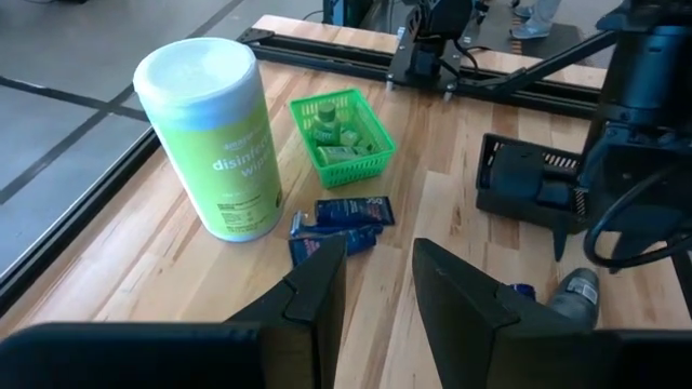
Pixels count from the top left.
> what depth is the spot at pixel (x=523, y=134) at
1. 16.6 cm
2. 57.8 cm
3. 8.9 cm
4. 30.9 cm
2
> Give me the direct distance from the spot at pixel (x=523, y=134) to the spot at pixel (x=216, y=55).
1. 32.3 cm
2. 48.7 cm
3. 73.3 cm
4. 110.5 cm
2
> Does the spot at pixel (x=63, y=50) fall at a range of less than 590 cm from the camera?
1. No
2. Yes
2
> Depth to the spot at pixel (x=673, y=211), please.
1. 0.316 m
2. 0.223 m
2
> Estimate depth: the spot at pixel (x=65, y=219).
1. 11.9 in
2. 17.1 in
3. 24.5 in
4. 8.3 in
2
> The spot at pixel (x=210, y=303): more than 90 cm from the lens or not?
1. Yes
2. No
2
